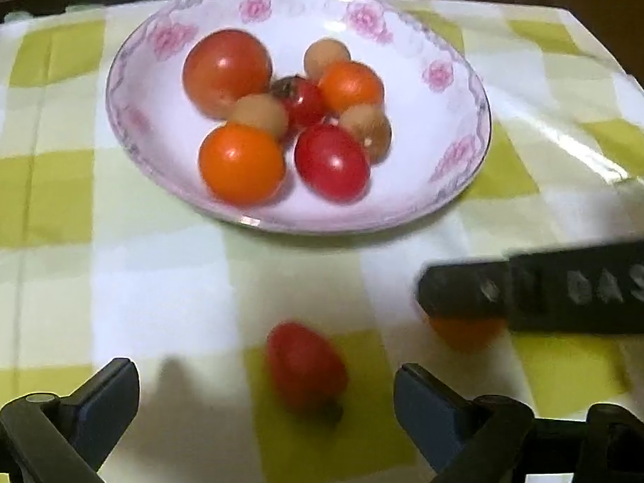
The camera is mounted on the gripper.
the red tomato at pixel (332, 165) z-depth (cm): 21.8
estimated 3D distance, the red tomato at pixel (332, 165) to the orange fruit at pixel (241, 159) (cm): 4.0
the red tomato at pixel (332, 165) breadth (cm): 3.6
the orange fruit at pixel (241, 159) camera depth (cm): 20.4
